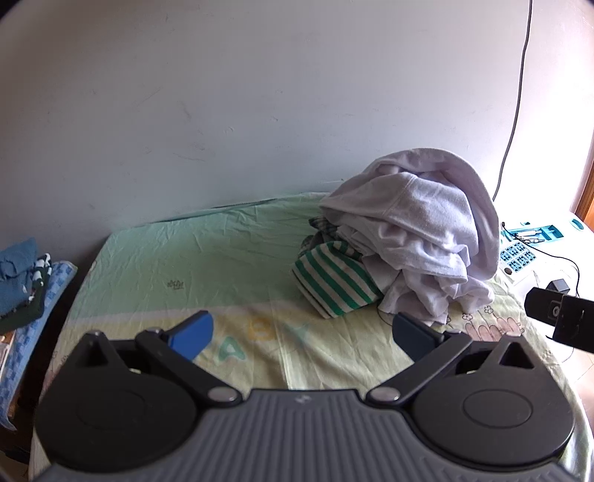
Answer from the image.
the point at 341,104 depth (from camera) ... 481 mm
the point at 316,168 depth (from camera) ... 560 mm
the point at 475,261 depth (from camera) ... 332 mm
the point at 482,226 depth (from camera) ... 331 mm
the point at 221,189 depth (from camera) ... 552 mm
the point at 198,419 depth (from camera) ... 50 mm
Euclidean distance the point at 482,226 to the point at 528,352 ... 317 mm
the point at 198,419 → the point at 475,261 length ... 384 mm
